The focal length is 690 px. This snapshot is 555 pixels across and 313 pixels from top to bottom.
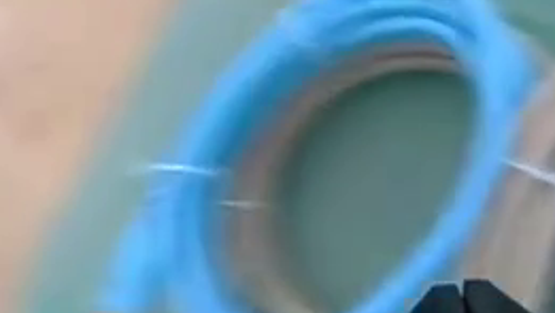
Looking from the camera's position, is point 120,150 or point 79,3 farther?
point 79,3

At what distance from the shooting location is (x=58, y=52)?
1.084 feet

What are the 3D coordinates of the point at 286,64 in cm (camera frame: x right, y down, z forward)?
(0.4, -3.0, 23.2)

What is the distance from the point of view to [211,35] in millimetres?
295

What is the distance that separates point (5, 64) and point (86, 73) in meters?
0.047

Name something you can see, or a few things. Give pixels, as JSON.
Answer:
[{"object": "light-blue cable coil", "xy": [345, 41]}]

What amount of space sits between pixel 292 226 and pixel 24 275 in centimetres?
12.2

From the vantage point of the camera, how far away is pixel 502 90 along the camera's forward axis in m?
0.180

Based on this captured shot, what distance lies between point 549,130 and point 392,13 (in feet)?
0.224

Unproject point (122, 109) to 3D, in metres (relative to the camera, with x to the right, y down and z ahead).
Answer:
(-0.064, -0.019, 0.305)

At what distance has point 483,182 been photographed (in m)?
0.174

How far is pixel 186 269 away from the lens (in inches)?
8.64

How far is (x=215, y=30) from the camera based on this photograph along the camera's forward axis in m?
0.295

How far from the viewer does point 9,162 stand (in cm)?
32.4

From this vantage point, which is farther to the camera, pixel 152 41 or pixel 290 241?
pixel 152 41

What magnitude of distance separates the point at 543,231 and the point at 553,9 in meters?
0.104

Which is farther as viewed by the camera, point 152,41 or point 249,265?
point 152,41

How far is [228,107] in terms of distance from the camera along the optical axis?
23.4 cm
